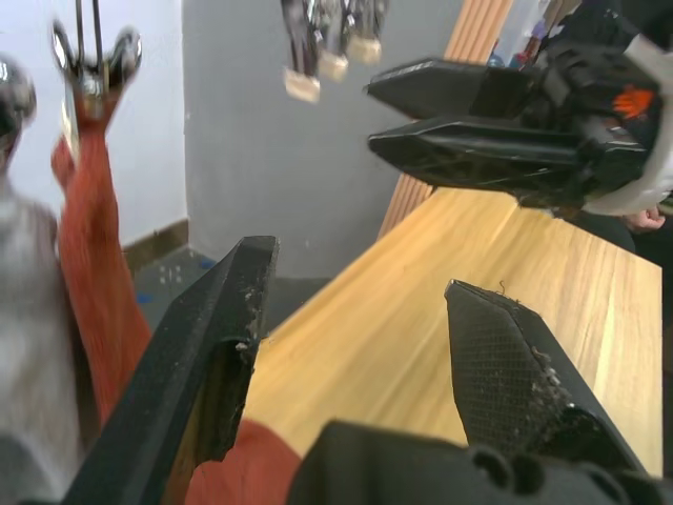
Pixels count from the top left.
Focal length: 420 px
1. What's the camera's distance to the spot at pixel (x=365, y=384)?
11.7 inches from the camera.
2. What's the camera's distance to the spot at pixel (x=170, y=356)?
2.4 inches from the camera.
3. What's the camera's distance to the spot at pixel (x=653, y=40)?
5.6 inches from the camera.
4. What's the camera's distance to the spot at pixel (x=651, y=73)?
5.5 inches from the camera.
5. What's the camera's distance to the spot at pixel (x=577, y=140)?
5.4 inches from the camera.
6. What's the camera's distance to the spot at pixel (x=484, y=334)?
3.3 inches from the camera.
